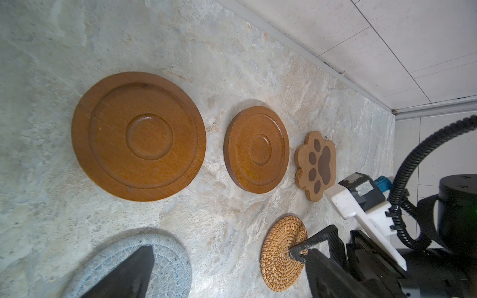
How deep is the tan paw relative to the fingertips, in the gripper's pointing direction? Approx. 201 mm
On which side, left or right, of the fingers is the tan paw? Right
